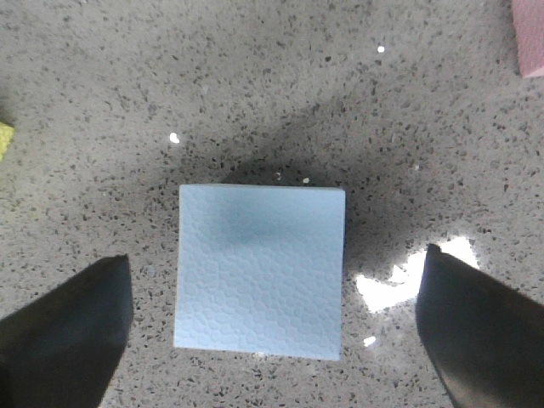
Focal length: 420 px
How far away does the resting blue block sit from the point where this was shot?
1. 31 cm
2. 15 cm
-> 2.
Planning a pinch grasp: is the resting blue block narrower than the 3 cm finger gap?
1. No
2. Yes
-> 1.
